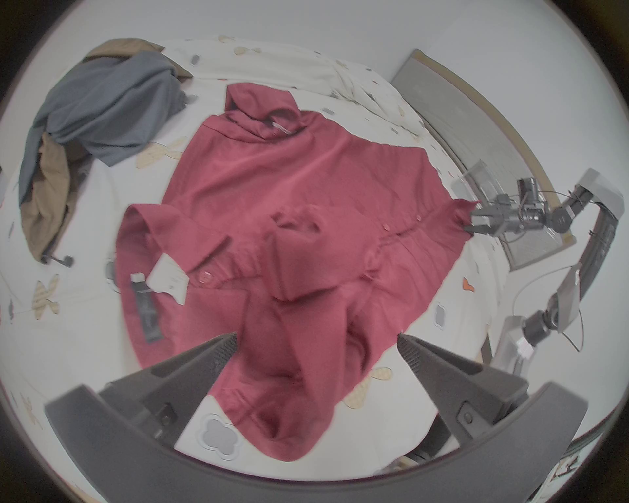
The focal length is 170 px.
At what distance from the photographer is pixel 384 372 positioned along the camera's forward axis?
6.71 inches

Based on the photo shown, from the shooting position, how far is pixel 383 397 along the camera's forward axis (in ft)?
0.52

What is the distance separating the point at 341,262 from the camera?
0.414ft

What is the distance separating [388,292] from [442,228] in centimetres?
25.1

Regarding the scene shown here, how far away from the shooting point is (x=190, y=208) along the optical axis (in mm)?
150

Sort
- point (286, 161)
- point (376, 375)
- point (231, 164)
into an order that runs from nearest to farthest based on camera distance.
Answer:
1. point (376, 375)
2. point (231, 164)
3. point (286, 161)

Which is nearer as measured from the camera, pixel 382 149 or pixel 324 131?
pixel 324 131

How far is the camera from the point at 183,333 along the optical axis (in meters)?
0.10

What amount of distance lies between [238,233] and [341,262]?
11.0cm

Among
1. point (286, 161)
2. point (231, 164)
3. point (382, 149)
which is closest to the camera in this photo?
point (231, 164)

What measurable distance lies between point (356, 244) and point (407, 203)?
8.87 inches

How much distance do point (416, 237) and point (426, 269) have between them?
5.7 cm

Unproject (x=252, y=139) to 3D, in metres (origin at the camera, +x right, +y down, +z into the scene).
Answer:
(-0.094, -0.169, 0.218)

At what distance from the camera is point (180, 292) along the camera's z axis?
12.5cm

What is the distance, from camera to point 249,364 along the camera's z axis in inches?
4.81

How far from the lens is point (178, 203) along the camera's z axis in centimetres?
14.4

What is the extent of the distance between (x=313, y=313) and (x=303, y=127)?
0.953 ft

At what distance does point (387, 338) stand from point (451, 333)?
0.562 feet

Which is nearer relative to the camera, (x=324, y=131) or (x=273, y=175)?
(x=273, y=175)

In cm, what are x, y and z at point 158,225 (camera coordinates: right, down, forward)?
(-13.9, -2.4, 11.7)

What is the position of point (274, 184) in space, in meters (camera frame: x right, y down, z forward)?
(-0.051, -0.086, 0.202)

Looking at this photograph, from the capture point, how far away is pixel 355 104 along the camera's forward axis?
46.6 centimetres

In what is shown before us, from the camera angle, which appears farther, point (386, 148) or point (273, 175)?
point (386, 148)
